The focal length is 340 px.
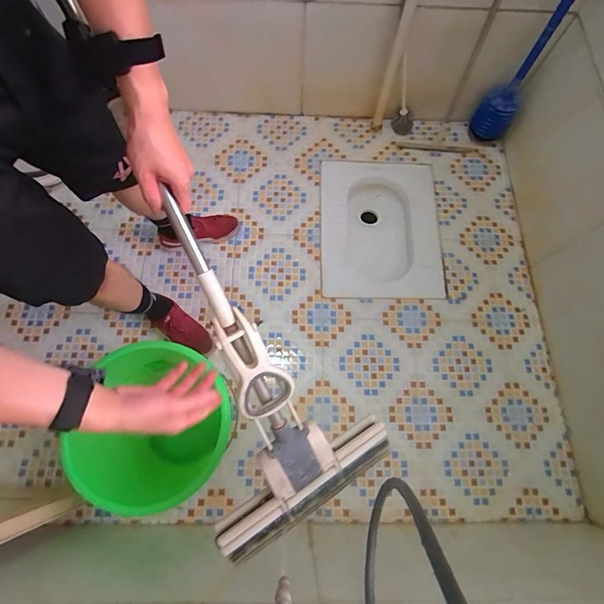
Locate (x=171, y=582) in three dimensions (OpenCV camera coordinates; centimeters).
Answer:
(-32.2, 68.8, 84.5)

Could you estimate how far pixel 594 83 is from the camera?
3.124 ft

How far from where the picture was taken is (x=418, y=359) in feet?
3.597

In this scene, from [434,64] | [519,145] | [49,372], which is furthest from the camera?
[519,145]

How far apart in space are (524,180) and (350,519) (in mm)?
1271

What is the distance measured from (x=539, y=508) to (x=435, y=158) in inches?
46.87

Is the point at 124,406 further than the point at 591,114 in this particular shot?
No

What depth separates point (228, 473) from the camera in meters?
0.976

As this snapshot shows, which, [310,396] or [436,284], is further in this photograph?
[436,284]

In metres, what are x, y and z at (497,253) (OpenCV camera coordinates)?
(0.685, -0.171, 1.203)

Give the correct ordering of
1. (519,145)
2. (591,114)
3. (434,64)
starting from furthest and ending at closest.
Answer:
(519,145) > (434,64) > (591,114)

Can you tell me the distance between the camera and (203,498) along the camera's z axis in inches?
37.57

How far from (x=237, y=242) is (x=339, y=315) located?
1.409 ft

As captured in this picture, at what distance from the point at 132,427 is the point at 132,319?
30.77 inches

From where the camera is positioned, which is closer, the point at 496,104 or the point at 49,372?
the point at 49,372

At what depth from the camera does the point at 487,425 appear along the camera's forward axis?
3.398 ft

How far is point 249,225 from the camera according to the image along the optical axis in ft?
3.988

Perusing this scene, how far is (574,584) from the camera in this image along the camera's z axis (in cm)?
79.0

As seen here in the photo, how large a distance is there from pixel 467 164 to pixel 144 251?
1217mm

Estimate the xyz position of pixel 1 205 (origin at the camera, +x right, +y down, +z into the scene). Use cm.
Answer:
(-38.6, -12.4, 44.2)

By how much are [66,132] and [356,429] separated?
2.180 feet

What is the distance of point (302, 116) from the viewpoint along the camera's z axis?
1367mm

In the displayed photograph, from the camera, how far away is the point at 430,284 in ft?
3.890
